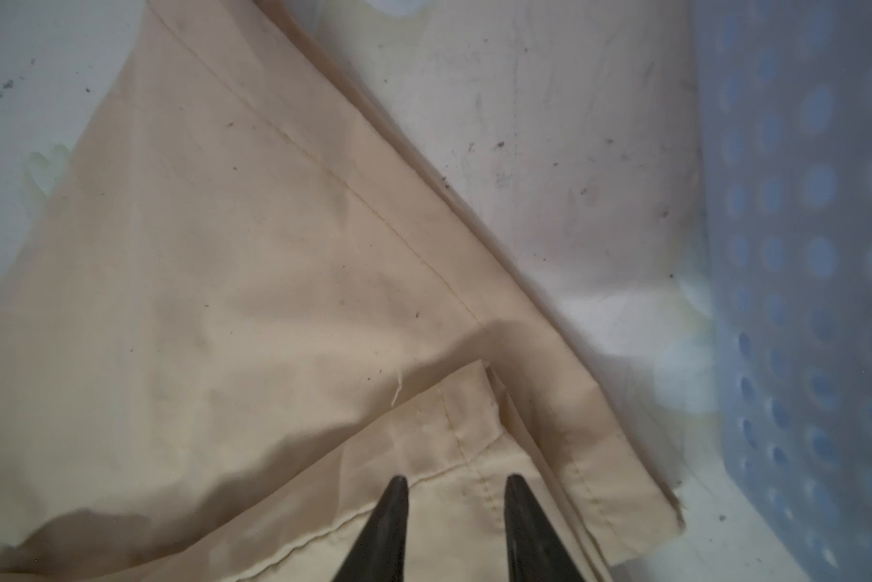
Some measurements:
**Question:** What lateral direction in this image must the beige garment at pixel (250, 285) travel to become aligned with the gripper?
**Answer:** right

**Question:** is the gripper left of the light blue perforated basket at pixel (815, 73)? Return a boolean.
**Answer:** true

**Question:** The beige garment at pixel (250, 285) stays put; to reach it, must the light blue perforated basket at pixel (815, 73) move farther from the camera or closer to it?
**Answer:** farther

**Question:** On the screen, to get to the beige garment at pixel (250, 285), which vertical direction does the light blue perforated basket at pixel (815, 73) need to take?
**Answer:** down

